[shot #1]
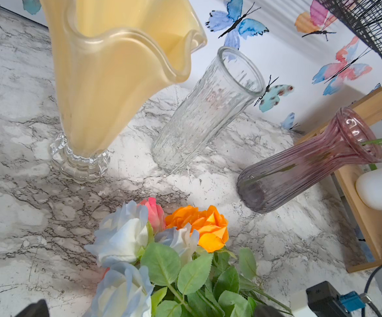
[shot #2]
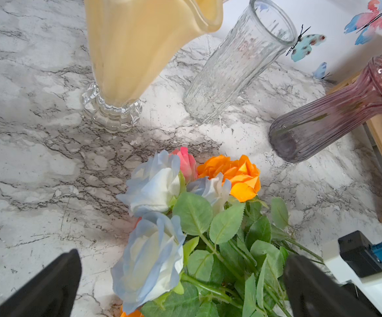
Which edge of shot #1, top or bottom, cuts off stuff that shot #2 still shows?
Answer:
bottom
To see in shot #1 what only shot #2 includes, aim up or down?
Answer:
down
